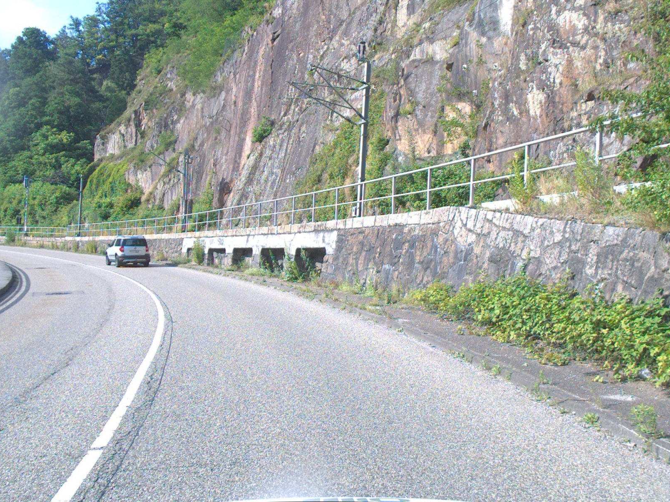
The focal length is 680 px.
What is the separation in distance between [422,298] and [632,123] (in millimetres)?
7420

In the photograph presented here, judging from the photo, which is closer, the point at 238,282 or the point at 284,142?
the point at 238,282

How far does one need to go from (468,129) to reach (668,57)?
21243 mm

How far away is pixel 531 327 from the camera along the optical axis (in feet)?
32.9

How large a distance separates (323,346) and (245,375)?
2563mm

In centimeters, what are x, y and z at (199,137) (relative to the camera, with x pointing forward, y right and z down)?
(6874, -1383, -1110)

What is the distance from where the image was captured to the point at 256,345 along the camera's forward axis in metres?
10.6

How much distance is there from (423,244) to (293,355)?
7458 mm

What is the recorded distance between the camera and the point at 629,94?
23.1ft

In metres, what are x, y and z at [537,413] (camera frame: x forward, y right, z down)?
(6.33, 1.88, 1.44)

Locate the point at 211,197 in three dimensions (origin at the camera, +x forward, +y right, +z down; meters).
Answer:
(60.58, -11.15, -4.60)

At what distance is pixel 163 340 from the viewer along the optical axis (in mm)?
11183

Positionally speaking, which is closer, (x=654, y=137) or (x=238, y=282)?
(x=654, y=137)

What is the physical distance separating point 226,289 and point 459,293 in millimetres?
11955

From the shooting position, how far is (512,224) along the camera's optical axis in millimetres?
12173

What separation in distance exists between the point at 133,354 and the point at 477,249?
6.95 meters

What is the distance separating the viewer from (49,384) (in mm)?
7822

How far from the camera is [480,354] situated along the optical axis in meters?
9.14

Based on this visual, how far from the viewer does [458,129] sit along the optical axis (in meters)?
30.2

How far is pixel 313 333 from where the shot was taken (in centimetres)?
1214

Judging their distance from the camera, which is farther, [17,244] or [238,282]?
[17,244]

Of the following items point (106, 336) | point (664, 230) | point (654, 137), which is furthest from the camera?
point (106, 336)

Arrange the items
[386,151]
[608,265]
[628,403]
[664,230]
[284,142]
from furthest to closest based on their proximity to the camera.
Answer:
[284,142] > [386,151] > [608,265] > [664,230] > [628,403]
